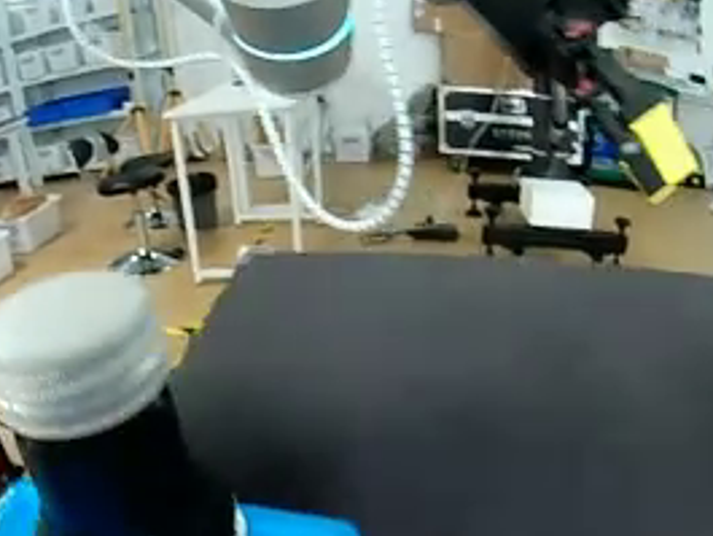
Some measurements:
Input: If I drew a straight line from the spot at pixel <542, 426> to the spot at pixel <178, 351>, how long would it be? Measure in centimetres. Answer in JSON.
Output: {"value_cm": 165.8}
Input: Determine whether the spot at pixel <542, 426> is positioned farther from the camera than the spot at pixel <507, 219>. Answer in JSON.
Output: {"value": false}
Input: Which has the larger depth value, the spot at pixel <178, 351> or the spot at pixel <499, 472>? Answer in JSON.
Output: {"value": "spot at pixel <178, 351>"}
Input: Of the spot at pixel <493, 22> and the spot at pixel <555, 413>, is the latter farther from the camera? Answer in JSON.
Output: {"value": true}
